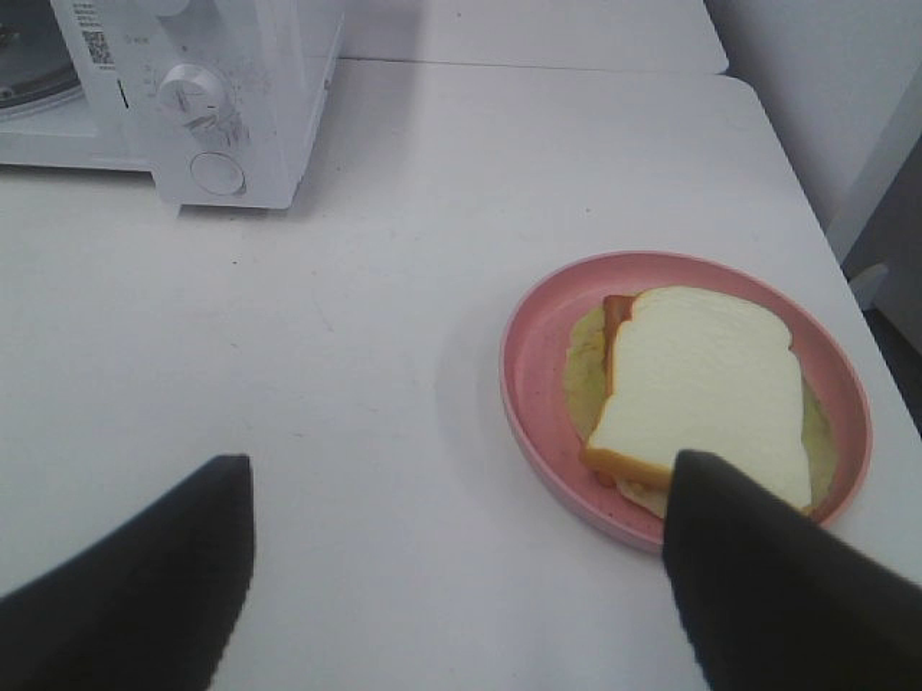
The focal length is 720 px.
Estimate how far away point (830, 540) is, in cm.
9.0
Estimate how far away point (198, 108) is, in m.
0.441
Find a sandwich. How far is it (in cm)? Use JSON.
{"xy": [708, 383], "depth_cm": 38.8}
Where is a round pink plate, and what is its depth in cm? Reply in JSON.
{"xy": [520, 409], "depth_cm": 42.3}
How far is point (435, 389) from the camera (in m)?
0.439
